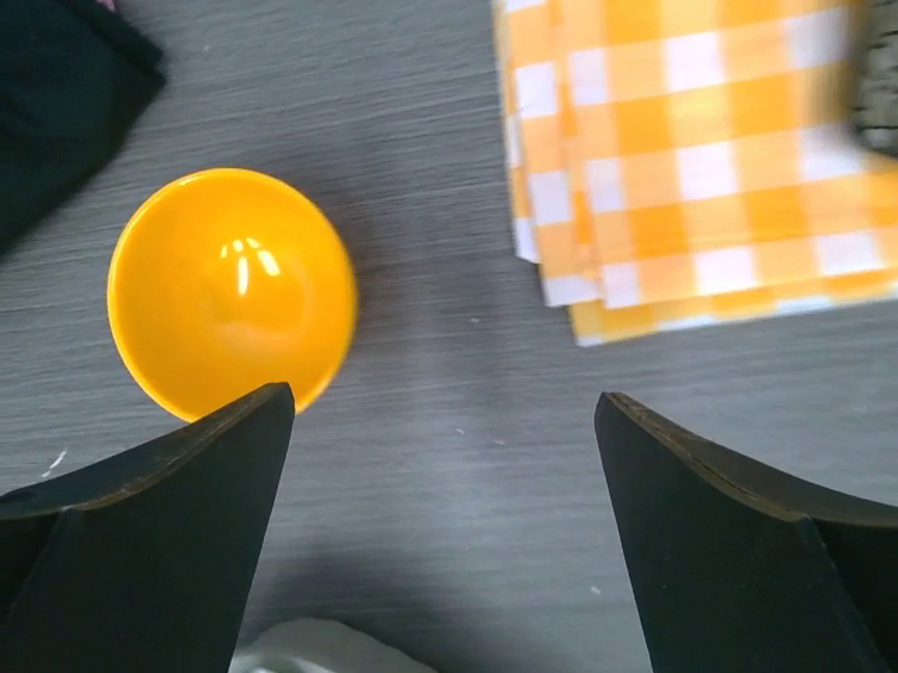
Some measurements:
quick one: does the yellow bowl at pixel [232, 286] move right or left to get to the orange-and-white checked cloth at pixel [693, 185]?

Right

Is the orange-and-white checked cloth at pixel [693, 185] down or up from the yellow bowl at pixel [232, 286], going by the image?

Up

Is 6 cm of forward travel enough to carry the fingertips beyond the point where they line up with the orange-and-white checked cloth at pixel [693, 185]? Answer yes or no.

No

